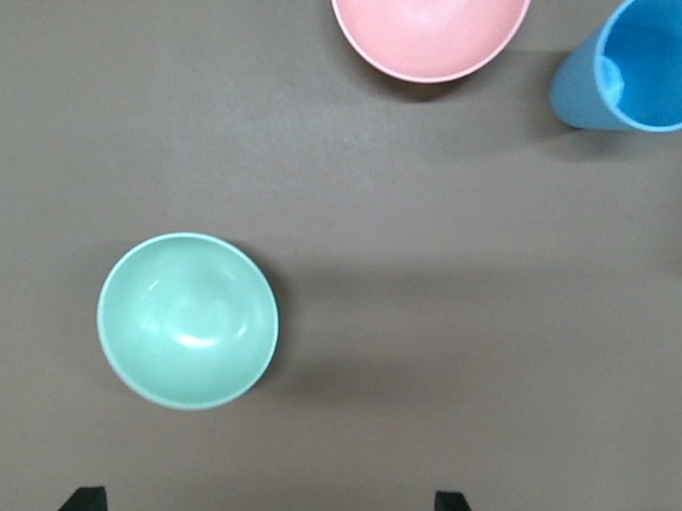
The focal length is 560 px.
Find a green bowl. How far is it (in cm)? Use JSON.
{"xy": [185, 302], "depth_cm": 45.6}
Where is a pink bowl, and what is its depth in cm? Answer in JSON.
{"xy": [428, 17], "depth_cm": 40.7}
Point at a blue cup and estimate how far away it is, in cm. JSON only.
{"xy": [661, 65], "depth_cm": 37.8}
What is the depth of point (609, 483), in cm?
48.7
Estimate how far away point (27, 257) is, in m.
0.463
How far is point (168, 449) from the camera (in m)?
0.494
